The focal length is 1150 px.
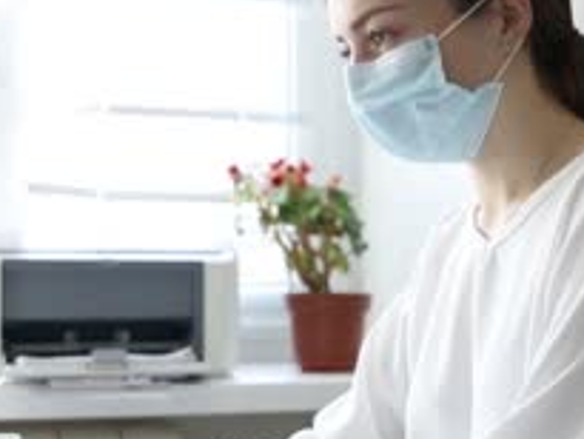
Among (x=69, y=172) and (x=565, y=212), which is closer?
(x=565, y=212)

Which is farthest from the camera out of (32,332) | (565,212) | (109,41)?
(109,41)

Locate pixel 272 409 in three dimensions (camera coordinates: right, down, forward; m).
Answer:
(-0.03, 0.31, 1.90)

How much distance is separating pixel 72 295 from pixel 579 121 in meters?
0.95

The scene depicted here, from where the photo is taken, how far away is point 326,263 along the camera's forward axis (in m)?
2.06

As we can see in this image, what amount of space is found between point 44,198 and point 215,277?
440mm

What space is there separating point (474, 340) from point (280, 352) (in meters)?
1.21

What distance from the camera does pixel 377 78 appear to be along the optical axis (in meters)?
1.22

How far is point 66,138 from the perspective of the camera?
7.08 ft

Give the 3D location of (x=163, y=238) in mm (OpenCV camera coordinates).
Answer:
(-249, 36, 2229)

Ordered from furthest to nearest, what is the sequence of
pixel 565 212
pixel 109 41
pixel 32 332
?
1. pixel 109 41
2. pixel 32 332
3. pixel 565 212

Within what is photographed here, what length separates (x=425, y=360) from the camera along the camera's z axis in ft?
3.96

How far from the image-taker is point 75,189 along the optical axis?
2128 mm

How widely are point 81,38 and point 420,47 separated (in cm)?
115

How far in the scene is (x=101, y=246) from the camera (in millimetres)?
2163

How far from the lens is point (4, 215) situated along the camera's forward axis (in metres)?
2.10

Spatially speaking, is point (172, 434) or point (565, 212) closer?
point (565, 212)

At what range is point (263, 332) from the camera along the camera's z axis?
2.32 meters

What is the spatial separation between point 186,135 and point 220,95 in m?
0.12

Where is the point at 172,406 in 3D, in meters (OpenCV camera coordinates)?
(-0.19, 0.30, 1.82)

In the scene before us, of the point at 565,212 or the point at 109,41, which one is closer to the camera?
the point at 565,212

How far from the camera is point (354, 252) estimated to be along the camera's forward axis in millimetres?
2094

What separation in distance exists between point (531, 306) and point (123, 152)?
1312 mm
